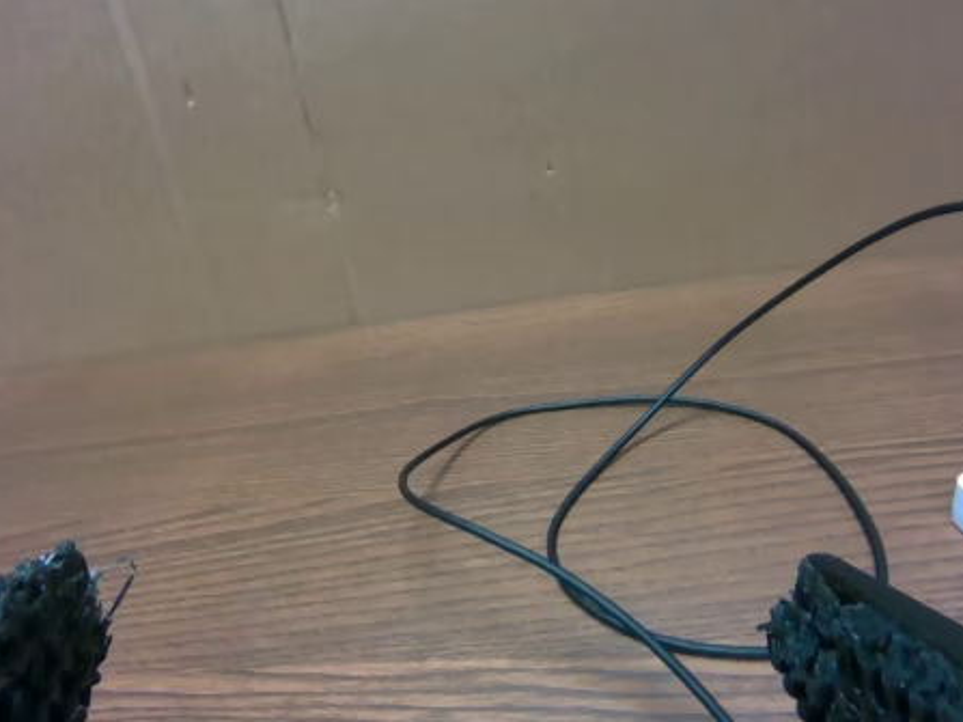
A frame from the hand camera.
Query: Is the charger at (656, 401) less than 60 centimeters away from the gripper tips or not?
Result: Yes.
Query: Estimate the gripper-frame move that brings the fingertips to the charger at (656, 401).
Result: 12.4 centimeters right, 15.0 centimeters down, 30.8 centimeters forward.
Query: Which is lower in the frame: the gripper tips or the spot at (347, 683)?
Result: The spot at (347, 683).
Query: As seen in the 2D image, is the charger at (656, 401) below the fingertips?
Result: No.
